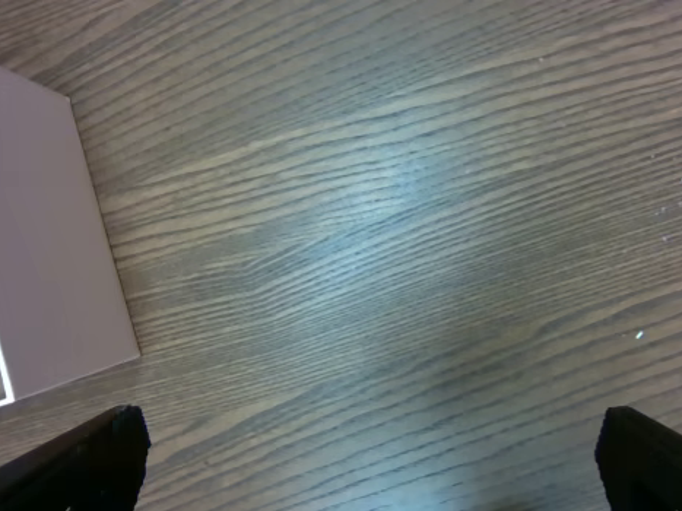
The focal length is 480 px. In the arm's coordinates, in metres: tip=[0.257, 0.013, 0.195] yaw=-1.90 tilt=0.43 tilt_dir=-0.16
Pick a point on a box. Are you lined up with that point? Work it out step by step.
Box: pixel (16, 330)
Where the gripper would land: (392, 313)
Gap right in the image ≈ -0.178 m
Gap up in the image ≈ -0.002 m
Image right, in the arm's axes = (cos(yaw), sin(yaw)) = (cos(-1.90), sin(-1.90)) = (-0.323, -0.946)
Image up, in the arm's axes = (-sin(yaw), cos(yaw)) = (0.946, -0.323)
Move = gap right · image right + gap up · image up = -0.178 · (-0.323, -0.946) + (-0.002) · (0.946, -0.323) = (0.056, 0.169) m
Goal = tip + move = (0.257, 0.013) + (0.056, 0.169) = (0.313, 0.182) m
Distance to move = √(0.056² + 0.169²) = 0.178 m
Lined up (within 0.02 m)? 0.178 ≥ 0.02, so no
